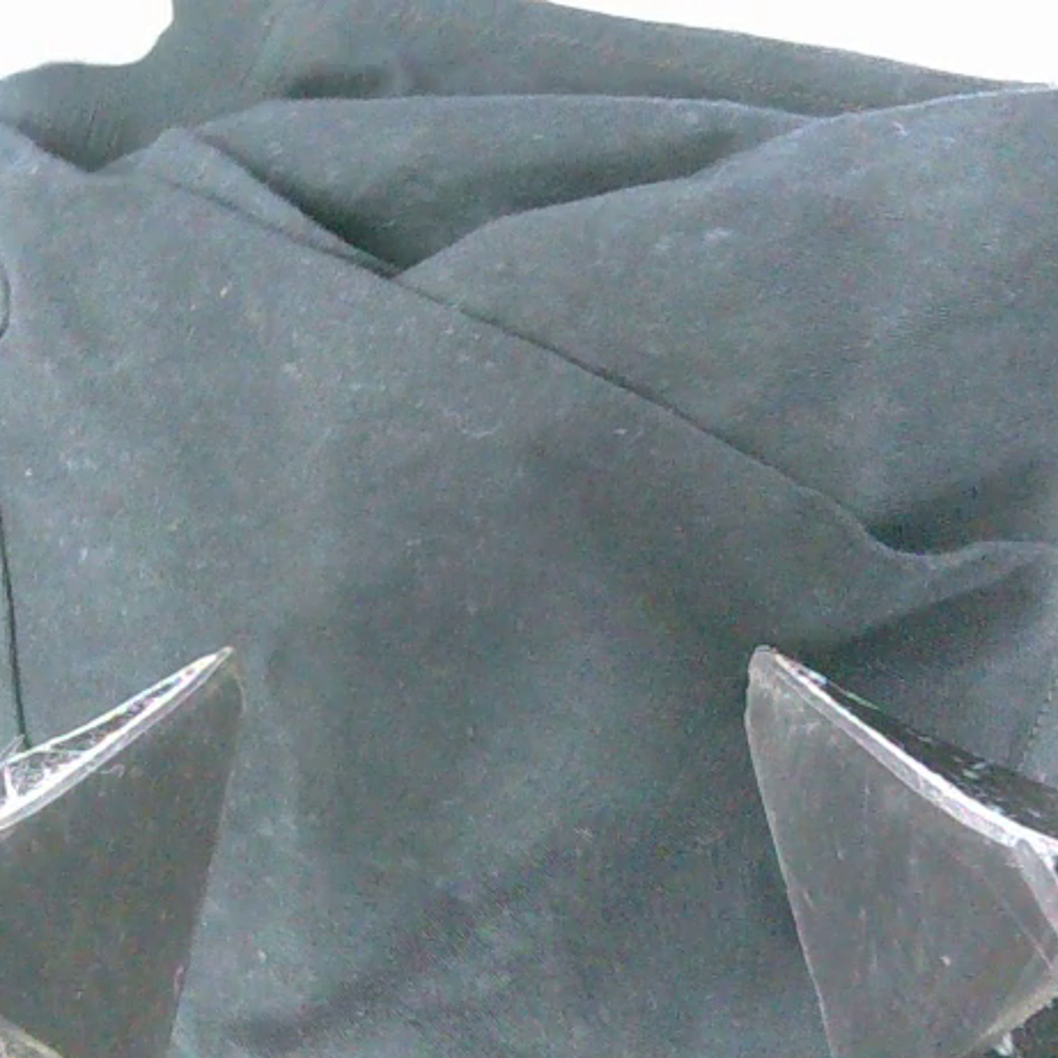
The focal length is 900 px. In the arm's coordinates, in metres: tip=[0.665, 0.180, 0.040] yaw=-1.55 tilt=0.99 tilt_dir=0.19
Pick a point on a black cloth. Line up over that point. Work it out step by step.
Black cloth: pixel (487, 366)
Going straight down, the gripper lands at: (524, 674)
Offset right in the image: about -0.006 m
Offset up in the image: about 0.059 m
Image right, in the arm's axes = (cos(yaw), sin(yaw)) = (cos(-1.55), sin(-1.55)) = (0.021, -1.000)
Image up, in the arm's axes = (-sin(yaw), cos(yaw)) = (1.000, 0.021)
Move = offset right * image right + offset up * image up = -0.006 * (0.021, -1.000) + 0.059 * (1.000, 0.021) = (0.059, 0.007) m
Target = tip + move = (0.665, 0.180) + (0.059, 0.007) = (0.724, 0.187) m
Distance to move = sqrt(0.059^2 + 0.007^2) = 0.059 m
Already lined up (within 0.02 m)? 0.059 >= 0.02, so no
